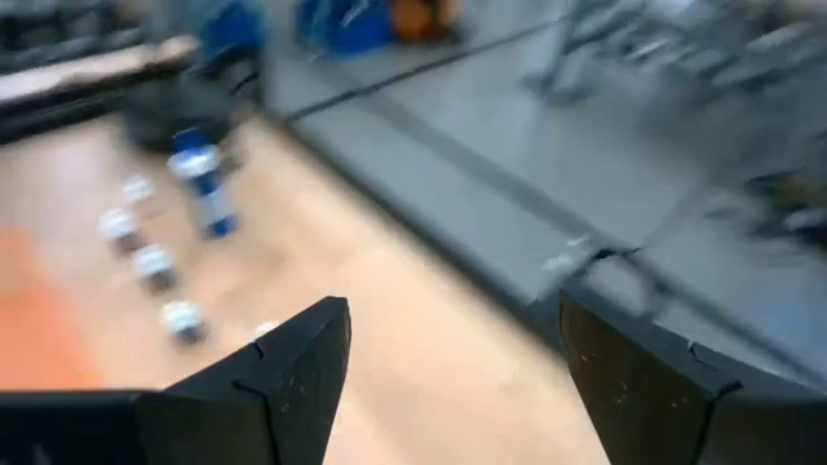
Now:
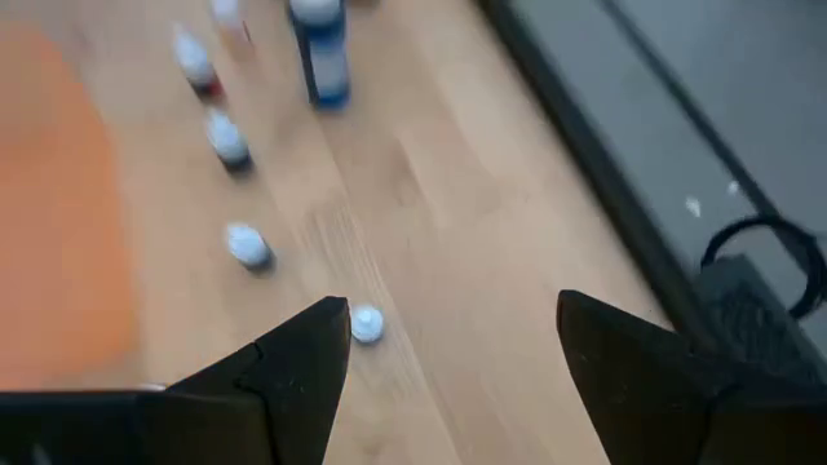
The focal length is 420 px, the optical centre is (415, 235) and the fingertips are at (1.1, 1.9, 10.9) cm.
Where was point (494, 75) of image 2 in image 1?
[334, 191]
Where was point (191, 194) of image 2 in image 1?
[132, 307]
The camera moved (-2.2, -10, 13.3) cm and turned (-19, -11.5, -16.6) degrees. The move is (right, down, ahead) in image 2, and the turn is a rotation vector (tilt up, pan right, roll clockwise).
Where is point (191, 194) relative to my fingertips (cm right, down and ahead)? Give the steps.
In image 1: (132, 307)
Lens distortion: small
Without the rotation = (132, 307) rotated by (19, 11.5, 16.6) degrees = (247, 101)
Shift in y = 101 - 194 = -93 px
Pixels from centre = 101 - 235 = -134 px
Depth = (focal length · move down - pixels from centre · move ahead) / shift = (420 · (-10) - (-134) · 13.3) / (-93) = (-4200 - (-1782.2)) / (-93) = -2417.8 / (-93) = 26.0 cm
Right of the camera = (x - centre x) · depth / focal length = (191 - 415) · 26.0 / 420 = -13.9 cm
Down from the camera = (y - centre y) · depth / focal length = (194 - 235) · 26.0 / 420 = -2.5 cm
Offset = (right, down, depth) - fingertips = (-13.9, -2.5, 26.0) - (1.1, 1.9, 10.9) = (-15.0, -4.4, 15.1) cm
Between the fingers? no
